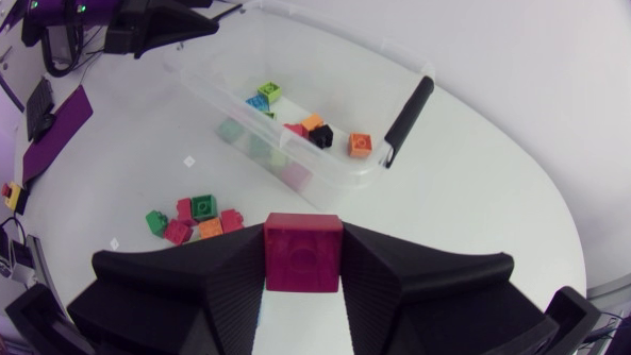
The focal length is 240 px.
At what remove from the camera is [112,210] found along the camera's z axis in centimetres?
30.8

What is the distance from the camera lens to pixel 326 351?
0.250 metres

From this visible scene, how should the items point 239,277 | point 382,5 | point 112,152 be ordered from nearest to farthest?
point 239,277 → point 112,152 → point 382,5

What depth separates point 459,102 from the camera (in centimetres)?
45.3

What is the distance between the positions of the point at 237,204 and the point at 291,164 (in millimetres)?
133

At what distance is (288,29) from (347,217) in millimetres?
285

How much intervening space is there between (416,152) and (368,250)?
365 millimetres

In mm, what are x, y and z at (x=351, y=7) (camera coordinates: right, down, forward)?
(89, -392, 458)

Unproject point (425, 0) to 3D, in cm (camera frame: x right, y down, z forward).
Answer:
(22.2, -34.5, 34.7)

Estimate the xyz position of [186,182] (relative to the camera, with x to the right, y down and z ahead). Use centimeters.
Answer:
(-20.1, 1.0, 34.2)

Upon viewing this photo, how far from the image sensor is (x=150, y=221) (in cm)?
27.9

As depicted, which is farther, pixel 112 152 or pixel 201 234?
pixel 112 152

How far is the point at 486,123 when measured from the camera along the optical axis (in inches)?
17.01

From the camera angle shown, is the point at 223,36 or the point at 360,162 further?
the point at 360,162

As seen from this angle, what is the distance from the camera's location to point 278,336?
25.6 centimetres

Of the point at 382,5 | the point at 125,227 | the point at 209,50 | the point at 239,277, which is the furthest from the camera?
the point at 382,5

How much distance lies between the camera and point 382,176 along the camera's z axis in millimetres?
363

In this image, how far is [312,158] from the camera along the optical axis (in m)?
0.169

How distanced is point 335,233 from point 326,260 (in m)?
0.013

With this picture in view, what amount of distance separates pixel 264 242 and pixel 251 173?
276mm

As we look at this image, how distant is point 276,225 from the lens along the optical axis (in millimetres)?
90

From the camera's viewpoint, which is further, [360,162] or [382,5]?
[382,5]

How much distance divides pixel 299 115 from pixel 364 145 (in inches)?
5.01
